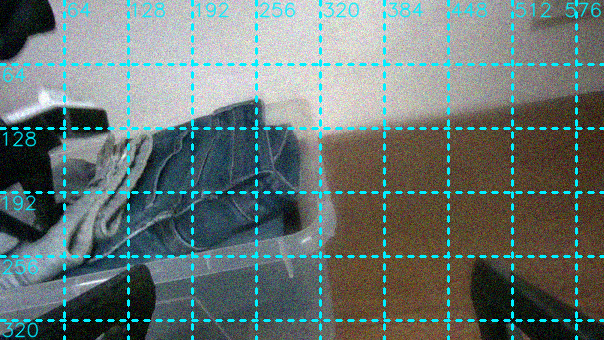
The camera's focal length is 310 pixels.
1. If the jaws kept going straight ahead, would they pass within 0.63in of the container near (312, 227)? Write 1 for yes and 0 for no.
0
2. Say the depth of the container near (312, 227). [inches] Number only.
7.0
